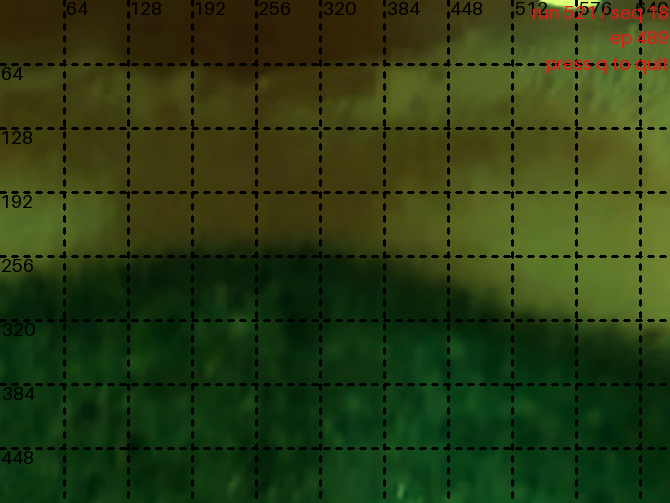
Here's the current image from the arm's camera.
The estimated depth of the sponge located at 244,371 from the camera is 7 cm.
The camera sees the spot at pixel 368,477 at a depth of 7 cm.
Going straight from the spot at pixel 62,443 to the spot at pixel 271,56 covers 3 cm.
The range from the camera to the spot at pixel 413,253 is 7 cm.
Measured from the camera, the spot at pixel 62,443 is 7 cm away.
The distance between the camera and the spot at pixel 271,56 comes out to 7 cm.
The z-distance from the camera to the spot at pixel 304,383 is 7 cm.
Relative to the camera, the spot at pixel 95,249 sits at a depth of 6 cm.
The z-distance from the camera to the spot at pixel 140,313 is 6 cm.
